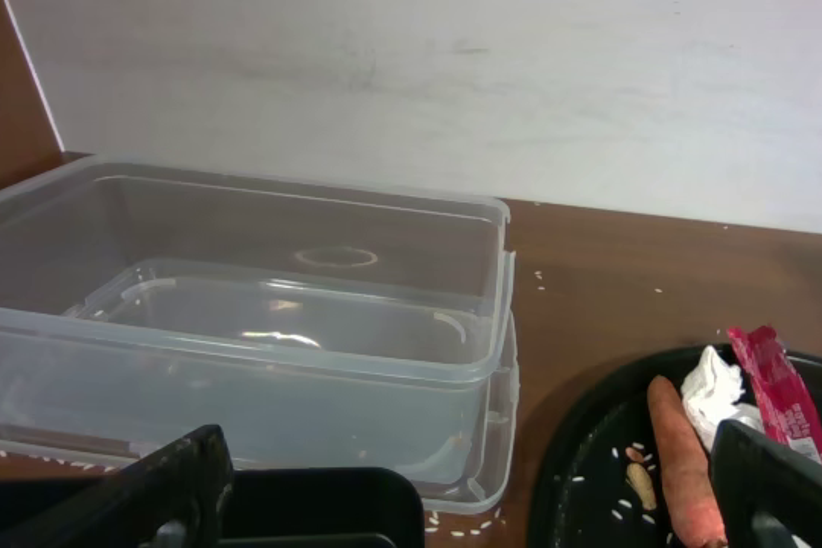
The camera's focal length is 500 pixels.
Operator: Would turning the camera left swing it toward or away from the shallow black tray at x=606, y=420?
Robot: away from
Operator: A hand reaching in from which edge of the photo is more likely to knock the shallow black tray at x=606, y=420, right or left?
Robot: right
